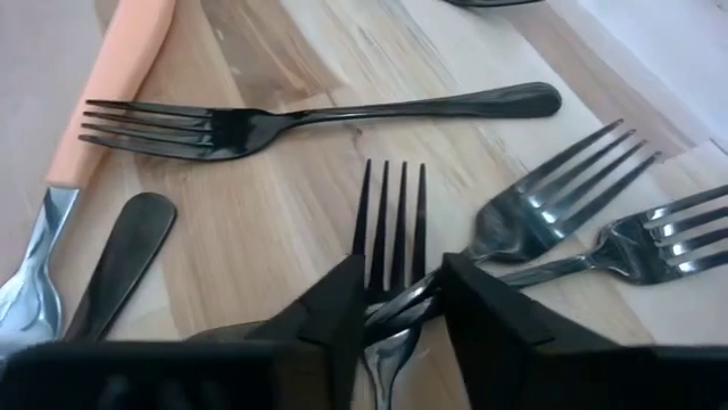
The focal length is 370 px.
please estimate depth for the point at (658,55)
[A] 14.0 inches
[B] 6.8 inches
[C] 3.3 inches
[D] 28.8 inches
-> [B]
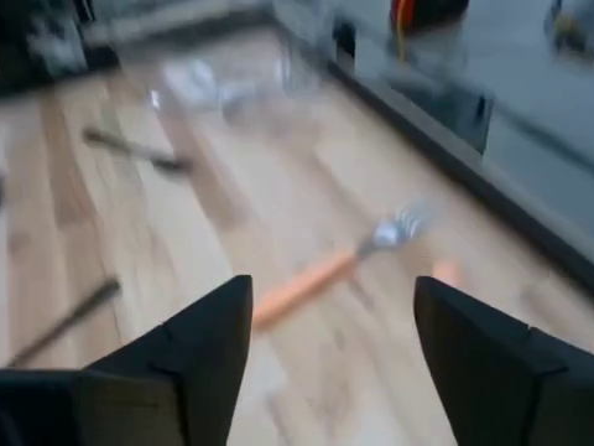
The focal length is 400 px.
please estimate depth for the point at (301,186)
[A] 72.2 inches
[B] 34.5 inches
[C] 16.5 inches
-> [C]
